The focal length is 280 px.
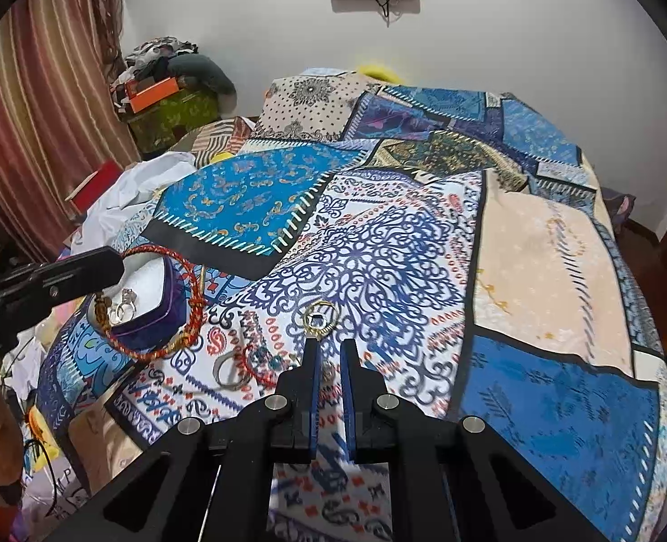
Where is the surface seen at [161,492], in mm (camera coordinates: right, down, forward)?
(-39, 50, 38)

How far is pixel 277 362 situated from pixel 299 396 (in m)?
0.061

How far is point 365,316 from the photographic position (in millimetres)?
151

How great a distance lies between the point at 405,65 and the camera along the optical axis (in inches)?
41.83

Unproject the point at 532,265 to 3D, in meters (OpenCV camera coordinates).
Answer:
(0.162, -0.006, 0.185)

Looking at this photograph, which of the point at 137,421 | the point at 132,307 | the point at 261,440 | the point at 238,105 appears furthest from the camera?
the point at 238,105

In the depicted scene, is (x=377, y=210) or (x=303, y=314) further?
(x=377, y=210)

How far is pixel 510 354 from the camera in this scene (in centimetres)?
12.7

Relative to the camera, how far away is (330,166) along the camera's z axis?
35.3 cm

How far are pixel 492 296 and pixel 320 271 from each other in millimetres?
116

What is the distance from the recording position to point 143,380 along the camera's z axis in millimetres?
130

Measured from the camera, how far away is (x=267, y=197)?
0.956ft

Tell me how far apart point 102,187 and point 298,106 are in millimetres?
973

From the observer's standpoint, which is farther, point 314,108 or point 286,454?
point 314,108

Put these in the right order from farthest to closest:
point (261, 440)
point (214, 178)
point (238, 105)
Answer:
point (238, 105) > point (214, 178) > point (261, 440)

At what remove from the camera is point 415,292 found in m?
0.163

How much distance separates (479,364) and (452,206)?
4.98 inches

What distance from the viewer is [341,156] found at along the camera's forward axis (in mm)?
398

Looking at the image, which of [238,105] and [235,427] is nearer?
[235,427]

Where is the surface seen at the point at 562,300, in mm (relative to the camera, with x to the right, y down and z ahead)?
(171, 20, 155)

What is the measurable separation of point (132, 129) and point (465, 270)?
6.462 ft

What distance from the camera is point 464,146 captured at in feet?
1.246
